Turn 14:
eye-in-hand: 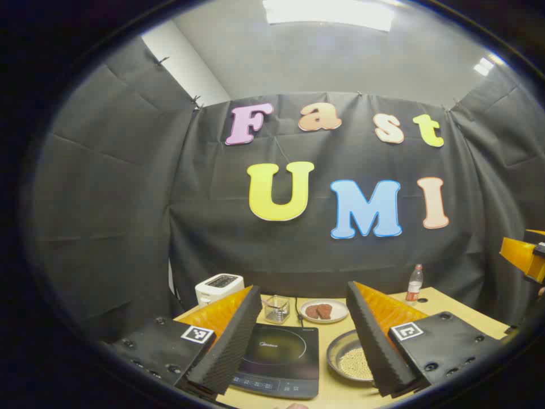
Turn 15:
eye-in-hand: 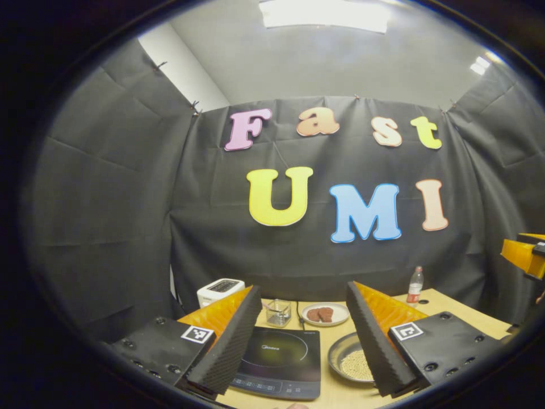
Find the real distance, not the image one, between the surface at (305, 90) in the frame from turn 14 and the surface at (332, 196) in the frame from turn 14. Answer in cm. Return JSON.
{"result_cm": 244.6}
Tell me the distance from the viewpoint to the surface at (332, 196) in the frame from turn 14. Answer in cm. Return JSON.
{"result_cm": 88.6}
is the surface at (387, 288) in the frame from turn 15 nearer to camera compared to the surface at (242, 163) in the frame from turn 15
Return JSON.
{"result": true}
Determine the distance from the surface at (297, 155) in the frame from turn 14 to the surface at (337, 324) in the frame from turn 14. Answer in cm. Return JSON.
{"result_cm": 95.6}
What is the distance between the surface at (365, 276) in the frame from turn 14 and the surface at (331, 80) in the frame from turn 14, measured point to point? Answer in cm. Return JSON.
{"result_cm": 278.2}
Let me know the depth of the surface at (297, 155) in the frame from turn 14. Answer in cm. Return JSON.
{"result_cm": 96.6}
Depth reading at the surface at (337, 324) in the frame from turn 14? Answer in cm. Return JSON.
{"result_cm": 53.4}
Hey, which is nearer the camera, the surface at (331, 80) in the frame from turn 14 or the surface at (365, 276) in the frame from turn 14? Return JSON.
{"result": "surface at (365, 276) in the frame from turn 14"}
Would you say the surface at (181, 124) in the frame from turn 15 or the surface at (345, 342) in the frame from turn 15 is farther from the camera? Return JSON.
{"result": "surface at (181, 124) in the frame from turn 15"}
